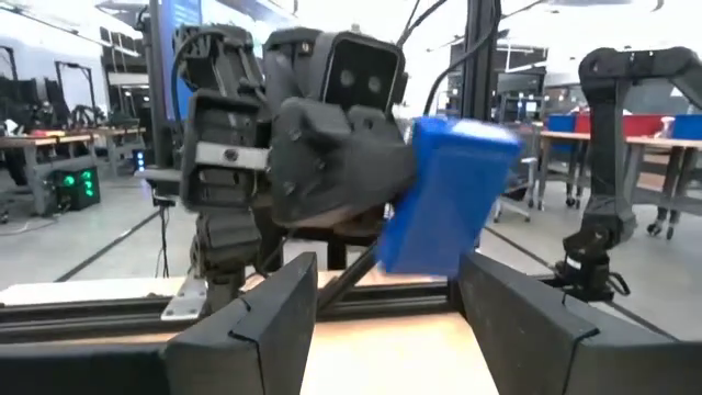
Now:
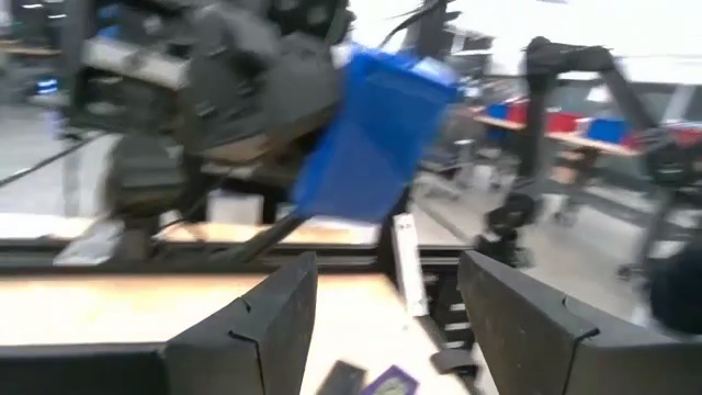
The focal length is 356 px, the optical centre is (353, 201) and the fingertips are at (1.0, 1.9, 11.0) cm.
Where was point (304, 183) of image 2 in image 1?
[386, 244]
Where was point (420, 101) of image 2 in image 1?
[489, 163]
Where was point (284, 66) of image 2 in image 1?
[358, 144]
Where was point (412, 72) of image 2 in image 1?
[480, 140]
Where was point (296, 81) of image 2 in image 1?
[370, 160]
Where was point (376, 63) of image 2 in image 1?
[445, 136]
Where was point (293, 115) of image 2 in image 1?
[372, 188]
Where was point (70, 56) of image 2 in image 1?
[186, 160]
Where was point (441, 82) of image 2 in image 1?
[508, 145]
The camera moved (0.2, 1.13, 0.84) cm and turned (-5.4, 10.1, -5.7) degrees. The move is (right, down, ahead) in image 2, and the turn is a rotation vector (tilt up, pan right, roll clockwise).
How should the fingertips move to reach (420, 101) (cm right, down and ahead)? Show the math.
Same point in image 1: (489, 163)
Lens distortion: small
With the camera's turn undone = (489, 163) rotated by (5.4, -10.1, 5.7) degrees = (427, 142)
Disparity in y = 142 − 101 = 41 px
Pixels from centre = 142 − 201 = -59 px
Depth = (focal length × move down − pixels from centre × move ahead) / disparity = (356 × 1.13 − (-59) × 0.84) / 41 = (402.28 − (-49.56)) / 41 = 451.84 / 41 = 11.0 cm
Right of the camera = (x − centre x) × depth / focal length = (420 − 353) × 11.0 / 356 = 2.1 cm
Down from the camera = (y − centre y) × depth / focal length = (101 − 201) × 11.0 / 356 = -3.1 cm
From the fingertips = (right, down, depth) − fingertips = (2.1, -3.1, 11.0) − (1.0, 1.9, 11.0) = (1.1, -5.0, 0.0) cm
Between the fingers? no
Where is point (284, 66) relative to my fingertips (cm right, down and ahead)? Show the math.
Same point in image 1: (358, 144)
Lens distortion: small
With the camera's turn undone = (358, 144) rotated by (5.4, -10.1, 5.7) degrees = (302, 106)
Disparity in y = 106 − 66 = 40 px
Pixels from centre = 106 − 201 = -95 px
Depth = (focal length × move down − pixels from centre × move ahead) / disparity = (356 × 1.13 − (-95) × 0.84) / 40 = (402.28 − (-79.8)) / 40 = 482.08 / 40 = 12.1 cm
Right of the camera = (x − centre x) × depth / focal length = (284 − 353) × 12.1 / 356 = -2.3 cm
Down from the camera = (y − centre y) × depth / focal length = (66 − 201) × 12.1 / 356 = -4.6 cm
From the fingertips = (right, down, depth) − fingertips = (-2.3, -4.6, 12.1) − (1.0, 1.9, 11.0) = (-3.3, -6.5, 1.1) cm
Between the fingers? no
